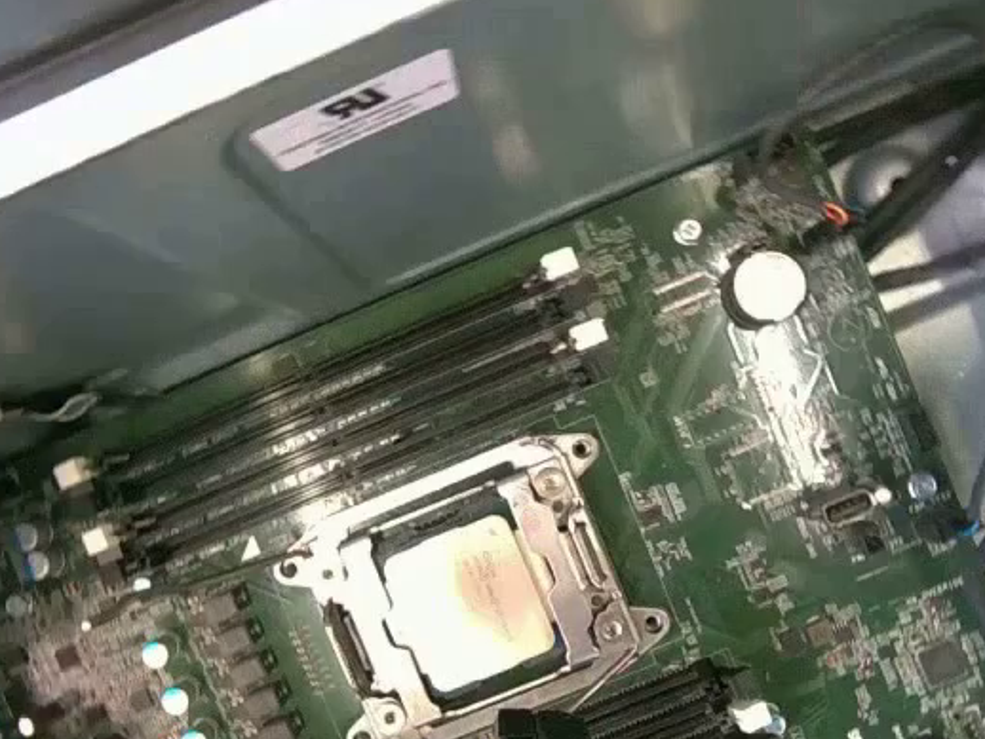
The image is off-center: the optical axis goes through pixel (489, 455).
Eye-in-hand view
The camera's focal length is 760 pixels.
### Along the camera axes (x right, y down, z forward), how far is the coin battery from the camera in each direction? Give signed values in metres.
(0.078, -0.049, 0.215)

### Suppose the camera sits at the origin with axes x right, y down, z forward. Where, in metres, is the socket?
(-0.016, 0.013, 0.224)

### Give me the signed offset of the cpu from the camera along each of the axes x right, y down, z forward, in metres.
(-0.005, 0.044, 0.219)

